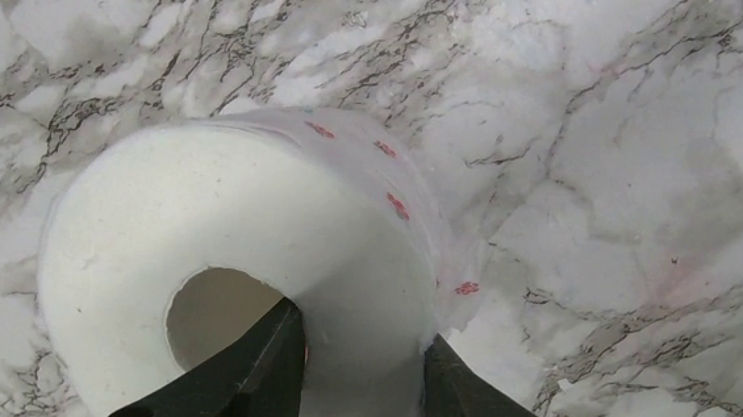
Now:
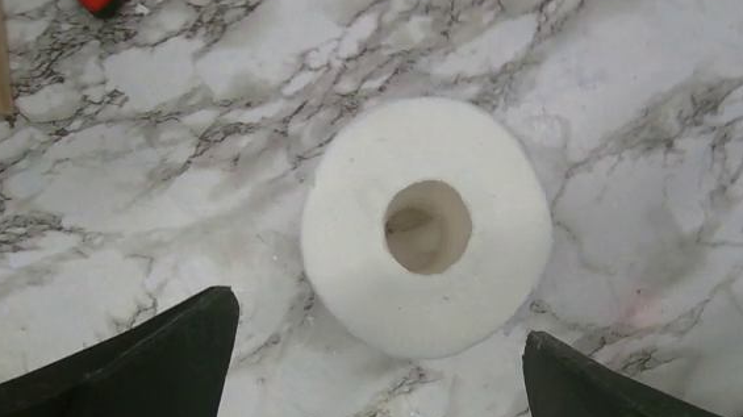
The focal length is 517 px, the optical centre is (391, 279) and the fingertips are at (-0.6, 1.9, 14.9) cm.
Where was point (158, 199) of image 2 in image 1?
[19, 218]
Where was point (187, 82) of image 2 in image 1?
[7, 47]
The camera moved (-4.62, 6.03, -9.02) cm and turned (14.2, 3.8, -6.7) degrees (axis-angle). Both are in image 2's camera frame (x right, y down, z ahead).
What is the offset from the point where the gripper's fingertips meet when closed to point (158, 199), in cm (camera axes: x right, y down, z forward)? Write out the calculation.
Match in image 1: (19, 218)
Lens distortion: small
With the camera's turn undone = (19, 218) rotated by (-14.2, -3.8, 6.7) degrees = (-29, 300)
Disparity in x = -29 − 158 = -187 px
Pixels from centre = -29 − 391 = -420 px
Depth = (focal length × move right − pixels from centre × move ahead) ÷ disparity = (517 × (-4.62) − (-420) × (-9.02)) ÷ (-187) = (-2388.54 − 3788.4) ÷ (-187) = -6176.94 ÷ (-187) = 33.0 cm
Right of the camera ≈ -15.0 cm
Down from the camera ≈ -5.2 cm
From the fingertips = (right, down, depth) − fingertips = (-15.0, -5.2, 33.0) − (-0.6, 1.9, 14.9) = (-14.4, -7.1, 18.1) cm
Would the fingertips close on that exact spot? no
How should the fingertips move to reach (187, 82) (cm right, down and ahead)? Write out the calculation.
Match in image 1: (7, 47)
Lens distortion: small
With the camera's turn undone = (7, 47) rotated by (-14.2, -3.8, 6.7) degrees = (10, 138)
Disparity in x = 10 − 187 = -177 px
Pixels from centre = 10 − 391 = -381 px
Depth = (focal length × move right − pixels from centre × move ahead) ÷ disparity = (517 × (-4.62) − (-381) × (-9.02)) ÷ (-177) = (-2388.54 − 3436.62) ÷ (-177) = -5825.16 ÷ (-177) = 32.9 cm
Right of the camera ≈ -13.1 cm
Down from the camera ≈ -12.7 cm
From the fingertips = (right, down, depth) − fingertips = (-13.1, -12.7, 32.9) − (-0.6, 1.9, 14.9) = (-12.5, -14.6, 18.0) cm
Would the fingertips close on that exact spot? no
